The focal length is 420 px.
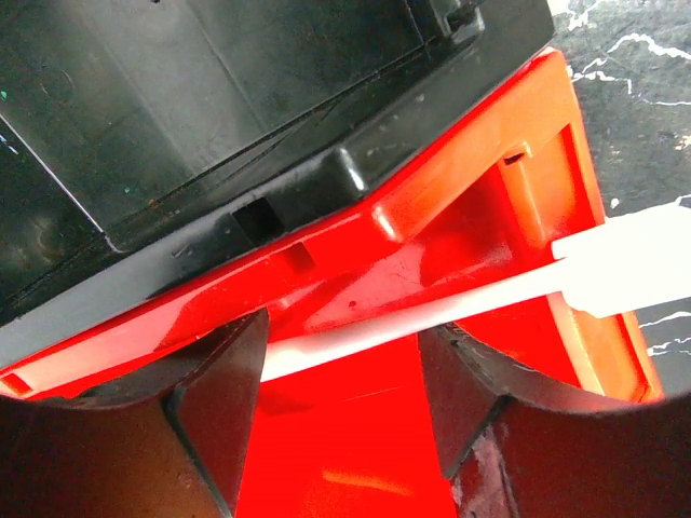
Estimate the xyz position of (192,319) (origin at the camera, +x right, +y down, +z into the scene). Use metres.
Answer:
(-0.030, 0.011, 0.083)

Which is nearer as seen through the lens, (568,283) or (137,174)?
(568,283)

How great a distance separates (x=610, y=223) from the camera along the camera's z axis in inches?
3.90

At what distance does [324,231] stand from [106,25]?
11.9cm

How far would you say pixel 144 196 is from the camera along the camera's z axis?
0.162m

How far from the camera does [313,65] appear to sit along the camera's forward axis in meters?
0.127

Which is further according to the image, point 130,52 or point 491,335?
point 491,335

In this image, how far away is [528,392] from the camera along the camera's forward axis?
7.5 cm

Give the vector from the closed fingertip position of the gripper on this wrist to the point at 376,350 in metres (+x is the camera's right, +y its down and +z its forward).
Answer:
(0.015, 0.019, 0.035)

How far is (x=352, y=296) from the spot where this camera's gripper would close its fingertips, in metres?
0.020

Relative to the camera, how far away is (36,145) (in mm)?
157

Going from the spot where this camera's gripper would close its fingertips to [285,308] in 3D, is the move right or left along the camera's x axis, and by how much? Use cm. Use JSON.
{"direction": "left", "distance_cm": 2.4}

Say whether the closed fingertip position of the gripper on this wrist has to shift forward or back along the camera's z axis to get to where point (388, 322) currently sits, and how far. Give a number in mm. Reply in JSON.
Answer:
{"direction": "back", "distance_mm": 21}

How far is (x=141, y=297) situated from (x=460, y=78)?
0.231 ft

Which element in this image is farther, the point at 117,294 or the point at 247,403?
the point at 247,403

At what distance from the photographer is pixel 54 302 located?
8.6cm

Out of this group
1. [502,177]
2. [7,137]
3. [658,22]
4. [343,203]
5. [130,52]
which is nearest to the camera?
[343,203]

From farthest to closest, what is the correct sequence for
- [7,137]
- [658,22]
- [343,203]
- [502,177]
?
[7,137] > [658,22] > [502,177] > [343,203]

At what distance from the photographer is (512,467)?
0.222 feet

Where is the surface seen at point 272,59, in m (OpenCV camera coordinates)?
(-0.023, -0.062, 0.128)

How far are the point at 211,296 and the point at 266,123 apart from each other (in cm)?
8.1

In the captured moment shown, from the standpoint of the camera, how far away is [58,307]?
0.086 metres

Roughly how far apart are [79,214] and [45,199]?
12 mm

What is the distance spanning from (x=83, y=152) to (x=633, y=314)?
0.191 m

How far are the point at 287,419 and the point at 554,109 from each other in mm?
183

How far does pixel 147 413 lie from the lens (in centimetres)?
6.0

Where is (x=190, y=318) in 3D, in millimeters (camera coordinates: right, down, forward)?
(-31, 11, 83)
